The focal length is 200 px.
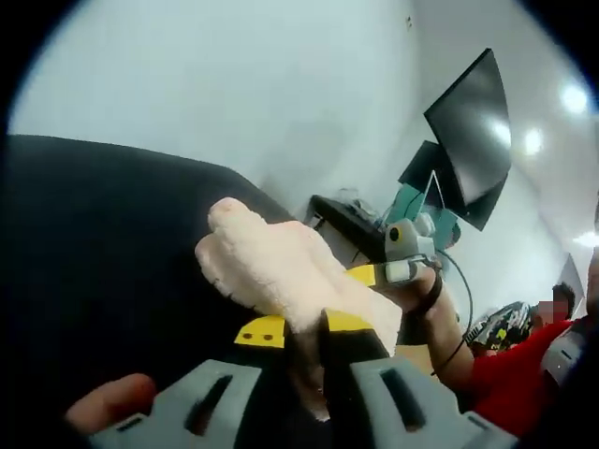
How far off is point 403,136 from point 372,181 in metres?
0.57

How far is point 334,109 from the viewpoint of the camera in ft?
2.73

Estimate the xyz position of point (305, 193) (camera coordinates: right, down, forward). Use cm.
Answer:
(0.4, -18.2, 112.1)

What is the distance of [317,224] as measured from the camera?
129.9 centimetres

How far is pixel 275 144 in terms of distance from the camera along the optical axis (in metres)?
0.75

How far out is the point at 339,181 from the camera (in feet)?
4.23

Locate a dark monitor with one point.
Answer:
(467, 131)

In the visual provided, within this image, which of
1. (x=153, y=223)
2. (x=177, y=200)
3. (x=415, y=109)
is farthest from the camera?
(x=415, y=109)

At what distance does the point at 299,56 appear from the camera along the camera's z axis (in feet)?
1.72

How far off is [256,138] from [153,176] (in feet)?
1.46

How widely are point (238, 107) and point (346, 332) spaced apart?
0.66 meters

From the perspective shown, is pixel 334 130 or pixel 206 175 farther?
pixel 334 130

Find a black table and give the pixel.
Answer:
(93, 234)

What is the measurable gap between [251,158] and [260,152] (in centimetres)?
4.5

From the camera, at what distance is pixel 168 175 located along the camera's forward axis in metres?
0.35

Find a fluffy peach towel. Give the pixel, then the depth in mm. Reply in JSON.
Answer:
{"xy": [280, 271], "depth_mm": 126}

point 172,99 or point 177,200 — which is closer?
point 177,200

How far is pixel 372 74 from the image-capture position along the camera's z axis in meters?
0.81

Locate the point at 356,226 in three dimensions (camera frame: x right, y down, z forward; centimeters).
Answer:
(30.6, 0.9, 116.3)

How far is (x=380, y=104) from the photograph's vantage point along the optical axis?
3.377 feet
